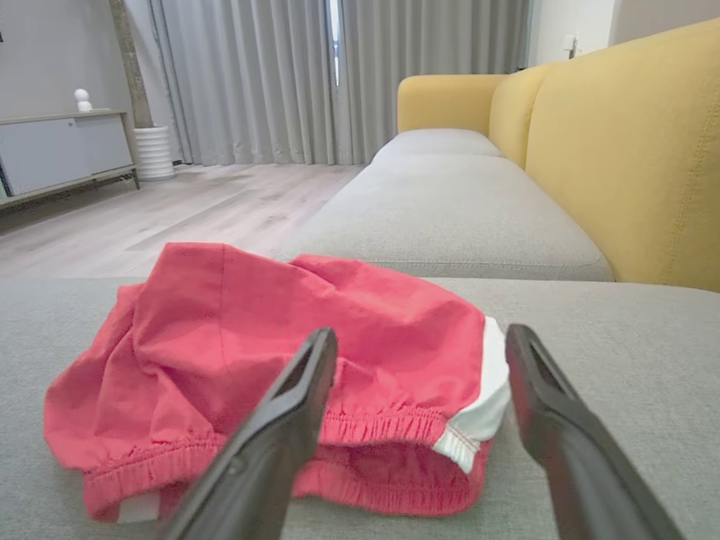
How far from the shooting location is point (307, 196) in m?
2.665

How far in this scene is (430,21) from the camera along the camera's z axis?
329.4cm

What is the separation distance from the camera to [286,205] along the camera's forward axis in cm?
247.1

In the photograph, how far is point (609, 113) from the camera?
0.744 meters

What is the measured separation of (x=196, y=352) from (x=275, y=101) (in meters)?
3.833

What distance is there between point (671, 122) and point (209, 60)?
3873mm

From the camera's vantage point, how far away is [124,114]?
2.897 m

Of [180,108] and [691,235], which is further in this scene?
[180,108]

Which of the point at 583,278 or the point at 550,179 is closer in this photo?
the point at 583,278

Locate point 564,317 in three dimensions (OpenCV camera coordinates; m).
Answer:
(0.187, 0.043, 0.364)

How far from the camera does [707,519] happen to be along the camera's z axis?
0.575ft

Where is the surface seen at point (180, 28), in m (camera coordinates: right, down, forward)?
(-1.412, -1.914, 3.666)

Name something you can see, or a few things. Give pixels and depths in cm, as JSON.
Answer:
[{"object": "garment", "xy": [253, 341], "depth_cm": 25.7}]

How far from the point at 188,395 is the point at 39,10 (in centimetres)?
342.6

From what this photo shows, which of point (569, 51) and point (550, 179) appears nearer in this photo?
point (550, 179)

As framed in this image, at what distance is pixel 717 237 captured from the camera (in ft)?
1.641

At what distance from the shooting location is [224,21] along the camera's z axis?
3.596 metres

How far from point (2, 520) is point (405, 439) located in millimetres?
210
